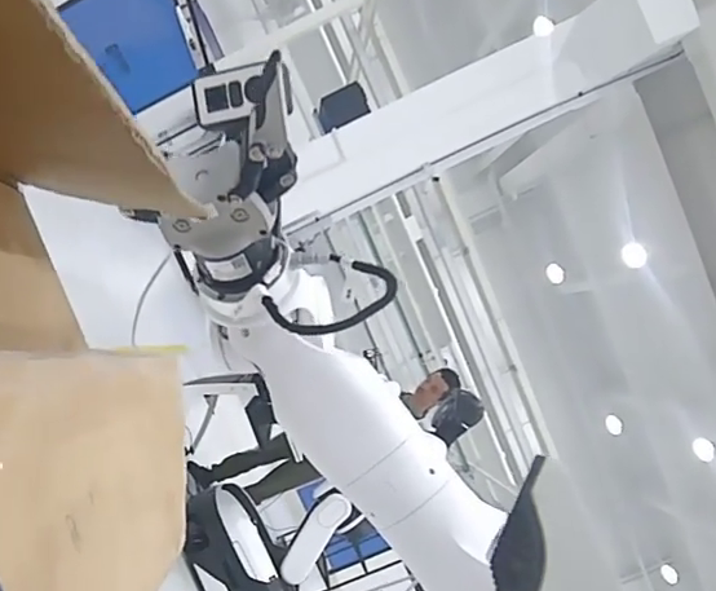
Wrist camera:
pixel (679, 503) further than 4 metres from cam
Yes.

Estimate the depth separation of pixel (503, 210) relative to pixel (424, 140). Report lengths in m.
The offset in depth of pixel (503, 210) relative to pixel (424, 140) is 2.09 metres.

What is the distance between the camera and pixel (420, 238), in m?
The distance between the camera and pixel (420, 238) comes out to 9.13 metres.

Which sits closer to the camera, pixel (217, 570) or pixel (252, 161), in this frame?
From the camera's viewpoint, the closer of pixel (217, 570) and pixel (252, 161) is pixel (252, 161).

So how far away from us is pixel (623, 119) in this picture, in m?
In this image, the depth of pixel (623, 119) is roughly 8.66 metres.

